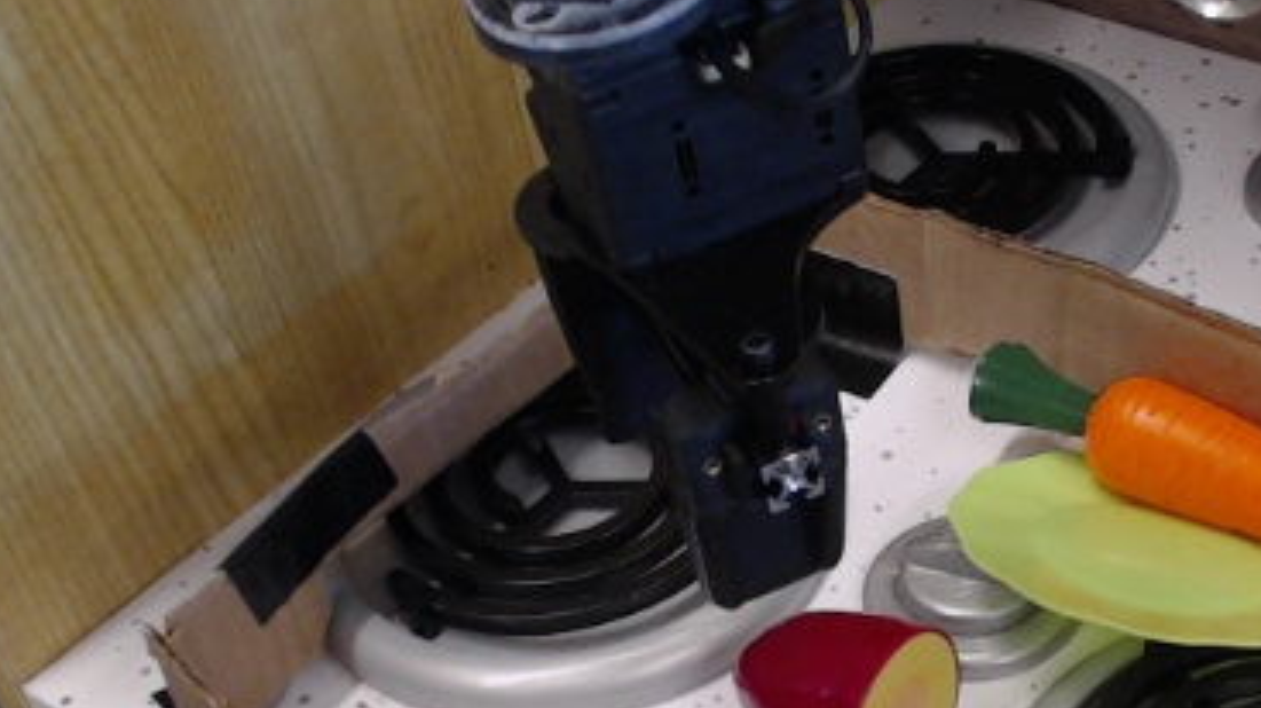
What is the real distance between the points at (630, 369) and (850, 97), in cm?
8.9
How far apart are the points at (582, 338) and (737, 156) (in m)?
0.073
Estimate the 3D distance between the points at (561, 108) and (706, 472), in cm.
6.1
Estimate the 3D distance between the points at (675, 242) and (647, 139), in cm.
2.0
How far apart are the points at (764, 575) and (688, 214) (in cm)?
6.8
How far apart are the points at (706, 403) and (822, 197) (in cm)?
4.1
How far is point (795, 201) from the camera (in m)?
0.345
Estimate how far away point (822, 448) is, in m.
0.346
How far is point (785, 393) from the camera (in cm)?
33.4
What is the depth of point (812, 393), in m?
0.337
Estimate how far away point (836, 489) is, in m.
0.354
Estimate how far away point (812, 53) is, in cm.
32.8
